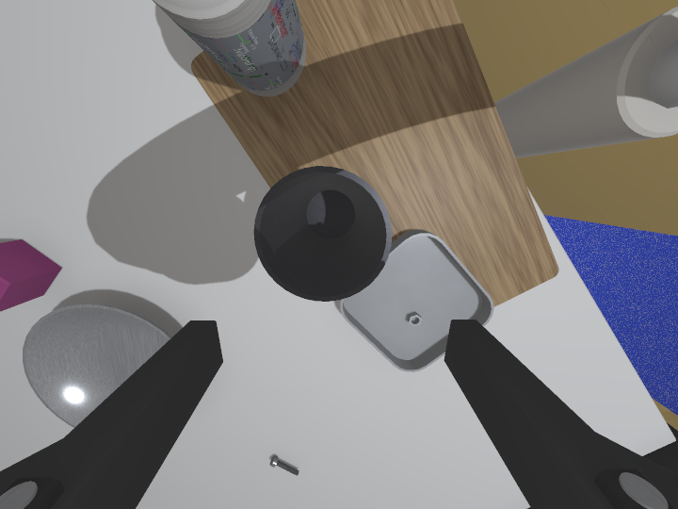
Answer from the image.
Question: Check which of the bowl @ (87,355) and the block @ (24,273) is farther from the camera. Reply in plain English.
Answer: The more distant is the bowl.

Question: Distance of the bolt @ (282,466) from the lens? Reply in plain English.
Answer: Approximately 12.8 in.

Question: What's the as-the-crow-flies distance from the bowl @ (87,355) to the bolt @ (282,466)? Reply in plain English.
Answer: I get 10.8 in.

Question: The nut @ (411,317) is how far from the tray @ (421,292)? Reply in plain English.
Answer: About 1.1 in.

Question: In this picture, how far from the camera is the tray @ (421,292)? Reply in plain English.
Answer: It's about 10.1 in away.

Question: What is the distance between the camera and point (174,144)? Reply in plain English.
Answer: It's about 8.7 in away.

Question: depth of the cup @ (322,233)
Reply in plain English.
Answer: Roughly 9.4 in from the viewpoint.

